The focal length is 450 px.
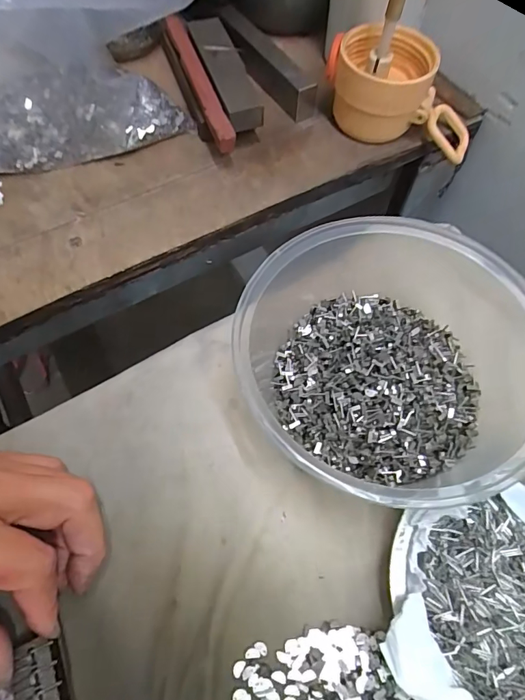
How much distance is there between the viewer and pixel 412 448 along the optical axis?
0.719 feet

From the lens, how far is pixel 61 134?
0.301 meters

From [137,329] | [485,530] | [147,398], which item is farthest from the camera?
[137,329]

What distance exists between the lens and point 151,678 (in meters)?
0.197

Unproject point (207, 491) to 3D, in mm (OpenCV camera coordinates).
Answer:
(-29, 74, 234)

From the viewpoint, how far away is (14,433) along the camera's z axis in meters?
0.252

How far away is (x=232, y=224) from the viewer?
0.926 feet

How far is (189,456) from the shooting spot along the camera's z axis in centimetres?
24.2

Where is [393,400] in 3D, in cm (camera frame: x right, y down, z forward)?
(6.5, 2.5, 22.1)

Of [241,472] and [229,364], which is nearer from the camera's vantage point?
[241,472]

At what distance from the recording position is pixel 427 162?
33.4 cm

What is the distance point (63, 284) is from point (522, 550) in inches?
11.13

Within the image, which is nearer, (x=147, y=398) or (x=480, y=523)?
(x=480, y=523)

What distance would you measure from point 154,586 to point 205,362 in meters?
0.121

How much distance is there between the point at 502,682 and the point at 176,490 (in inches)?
6.73

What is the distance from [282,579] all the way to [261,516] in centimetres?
3.0

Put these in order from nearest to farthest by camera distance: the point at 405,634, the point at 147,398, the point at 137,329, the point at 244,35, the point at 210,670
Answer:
the point at 405,634
the point at 210,670
the point at 147,398
the point at 244,35
the point at 137,329

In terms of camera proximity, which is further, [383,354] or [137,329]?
[137,329]

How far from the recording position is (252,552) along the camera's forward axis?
21.9 cm

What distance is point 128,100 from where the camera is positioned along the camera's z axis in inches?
12.23

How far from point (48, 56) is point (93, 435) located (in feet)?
0.812

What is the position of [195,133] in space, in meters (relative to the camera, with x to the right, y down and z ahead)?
(-0.048, -0.156, 0.321)

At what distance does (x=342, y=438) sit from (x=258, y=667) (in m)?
0.109
